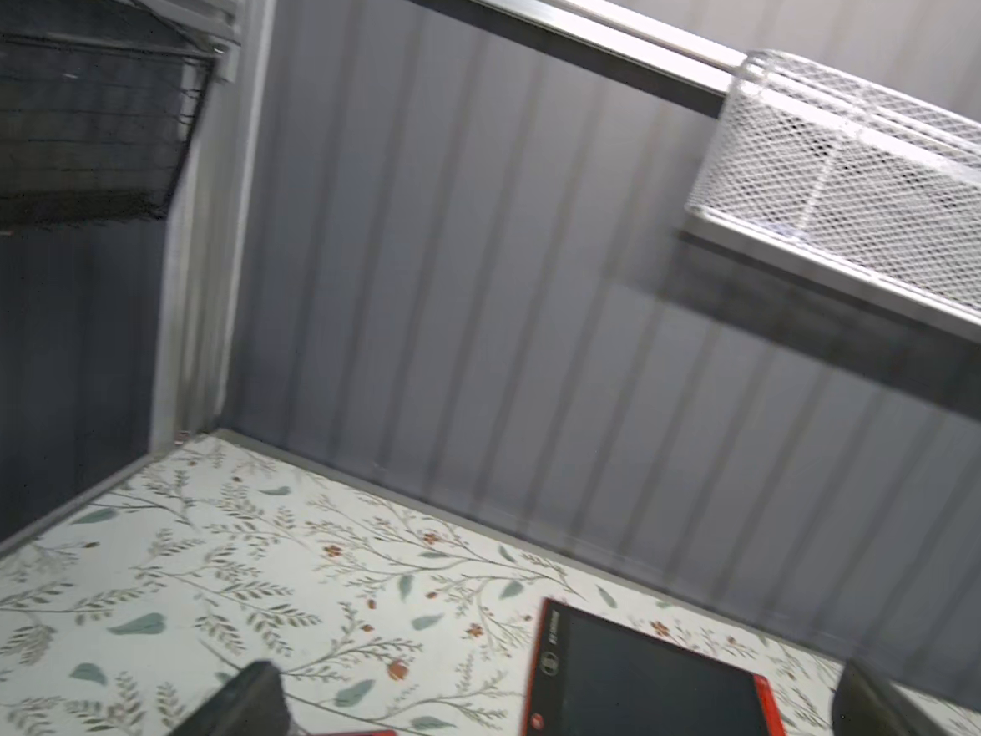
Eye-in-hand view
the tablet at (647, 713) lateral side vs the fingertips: right
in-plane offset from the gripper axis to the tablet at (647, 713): 7.4 cm to the right; 34.6 cm down
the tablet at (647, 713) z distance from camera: 45.0 cm
